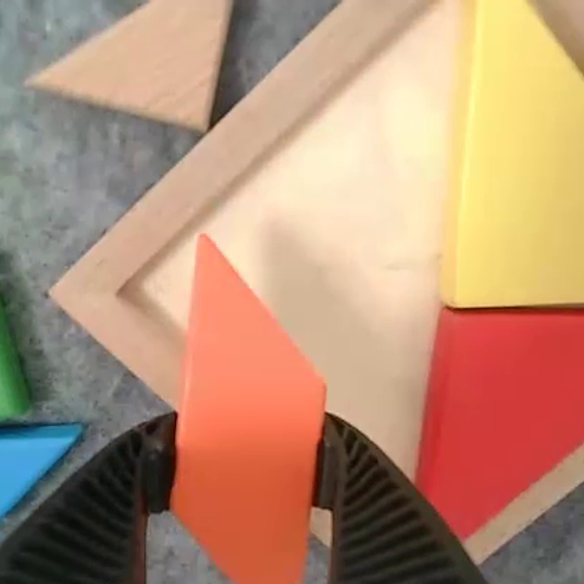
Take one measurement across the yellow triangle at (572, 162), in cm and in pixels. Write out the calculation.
Actual size ≈ 5.3 cm
Edges: (572, 60), (572, 304)
Size in pixels = 304 - 60 = 244 px
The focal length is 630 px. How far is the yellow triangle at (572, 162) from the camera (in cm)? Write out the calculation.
Distance = focal length × actual size / size in pixels = 630 × 5.3 / 244 = 13.7 cm
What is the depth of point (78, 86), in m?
0.122
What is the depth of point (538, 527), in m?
0.168
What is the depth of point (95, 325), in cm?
14.1
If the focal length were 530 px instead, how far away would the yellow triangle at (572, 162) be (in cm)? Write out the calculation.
Distance = focal length × actual size / size in pixels = 530 × 5.3 / 244 = 11.5 cm
